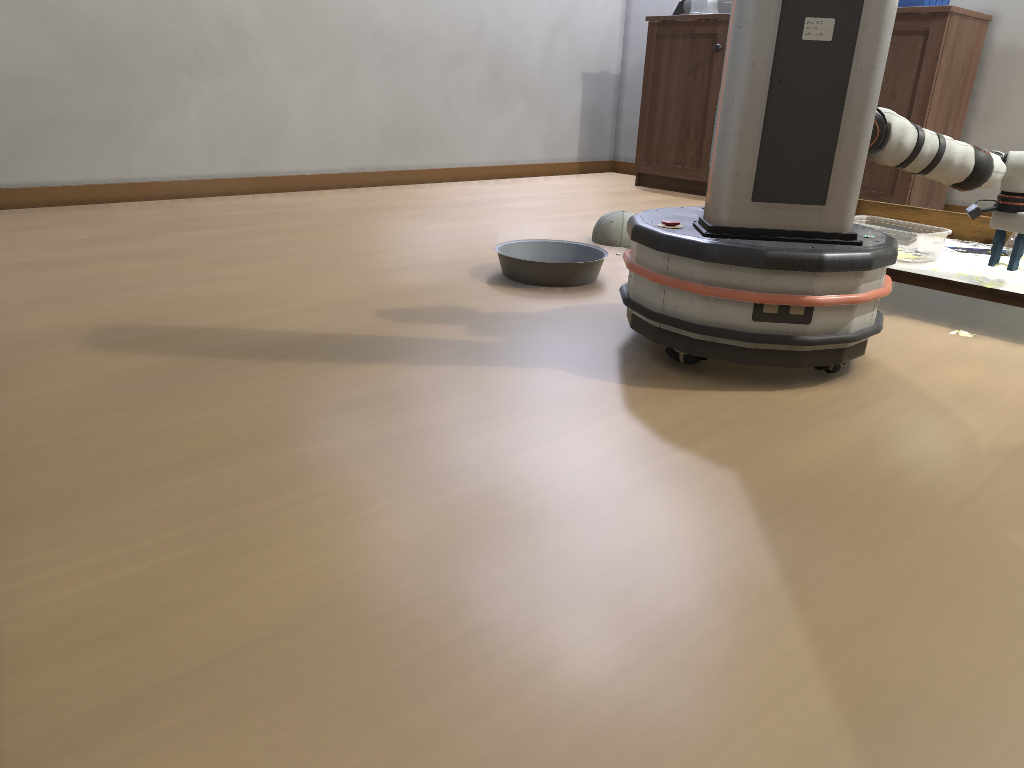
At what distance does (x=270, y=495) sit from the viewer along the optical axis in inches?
36.76

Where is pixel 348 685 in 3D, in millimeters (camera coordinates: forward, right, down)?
(649, -137, 253)

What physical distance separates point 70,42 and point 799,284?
258.6cm

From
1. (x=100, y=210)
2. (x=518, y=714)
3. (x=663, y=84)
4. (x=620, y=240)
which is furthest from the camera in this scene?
(x=663, y=84)

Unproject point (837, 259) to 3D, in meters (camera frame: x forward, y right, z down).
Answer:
(1.264, 0.533, -0.204)

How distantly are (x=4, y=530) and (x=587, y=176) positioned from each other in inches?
152.66

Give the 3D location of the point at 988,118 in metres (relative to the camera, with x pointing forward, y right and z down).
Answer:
(3.136, 1.934, -1.077)

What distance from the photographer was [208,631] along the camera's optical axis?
0.704 m

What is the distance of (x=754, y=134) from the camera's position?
4.181ft

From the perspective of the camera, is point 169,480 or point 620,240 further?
point 620,240

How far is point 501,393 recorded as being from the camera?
1270 mm

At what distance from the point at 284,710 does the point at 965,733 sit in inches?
21.72

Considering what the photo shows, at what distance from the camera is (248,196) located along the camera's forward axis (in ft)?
10.288

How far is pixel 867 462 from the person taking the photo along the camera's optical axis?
108.7 cm

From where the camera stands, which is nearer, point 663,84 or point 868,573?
point 868,573

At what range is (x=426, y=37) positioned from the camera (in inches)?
138.86

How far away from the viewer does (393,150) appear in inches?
141.22

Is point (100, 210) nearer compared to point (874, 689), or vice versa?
point (874, 689)

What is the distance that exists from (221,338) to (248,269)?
57.2 centimetres

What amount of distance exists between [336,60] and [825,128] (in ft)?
8.378

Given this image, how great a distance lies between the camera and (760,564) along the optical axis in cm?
84.1

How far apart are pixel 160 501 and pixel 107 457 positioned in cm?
15.4

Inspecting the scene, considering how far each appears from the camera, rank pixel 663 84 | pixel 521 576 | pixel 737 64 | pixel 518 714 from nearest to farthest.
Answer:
1. pixel 518 714
2. pixel 521 576
3. pixel 737 64
4. pixel 663 84
